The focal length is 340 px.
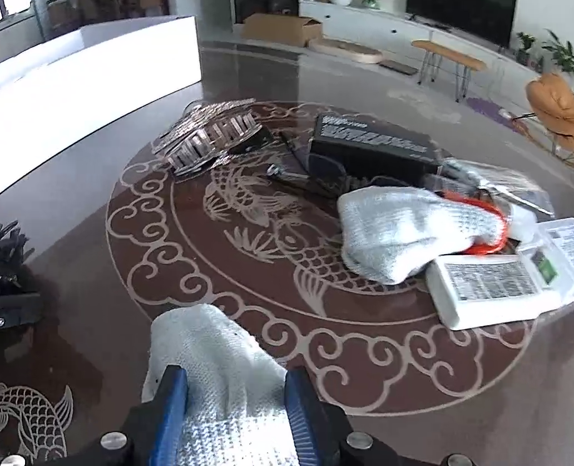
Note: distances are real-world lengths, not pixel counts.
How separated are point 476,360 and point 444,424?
4.5cm

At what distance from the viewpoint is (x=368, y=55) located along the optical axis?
7.549 feet

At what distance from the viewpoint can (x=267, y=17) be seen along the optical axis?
2.568m

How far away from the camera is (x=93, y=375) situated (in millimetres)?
143

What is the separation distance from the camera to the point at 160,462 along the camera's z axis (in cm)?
6.1

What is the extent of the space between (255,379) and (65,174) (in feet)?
0.915

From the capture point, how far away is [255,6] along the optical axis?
9.627 ft

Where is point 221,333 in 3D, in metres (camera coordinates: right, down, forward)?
(-0.025, 0.040, 0.129)

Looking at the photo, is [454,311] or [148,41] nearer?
[454,311]

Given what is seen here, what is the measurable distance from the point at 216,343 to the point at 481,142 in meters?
0.398

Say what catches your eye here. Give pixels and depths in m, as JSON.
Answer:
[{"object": "white knitted glove", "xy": [221, 407], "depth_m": 0.103}]

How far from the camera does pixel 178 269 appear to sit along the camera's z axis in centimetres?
19.7

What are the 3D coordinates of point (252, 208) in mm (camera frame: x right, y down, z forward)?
(-24, -17, 241)

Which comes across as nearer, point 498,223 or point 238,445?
point 238,445

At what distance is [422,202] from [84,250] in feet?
0.720

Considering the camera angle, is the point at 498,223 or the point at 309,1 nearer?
the point at 498,223

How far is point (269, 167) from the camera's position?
281 millimetres

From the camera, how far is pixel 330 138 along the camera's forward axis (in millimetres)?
253
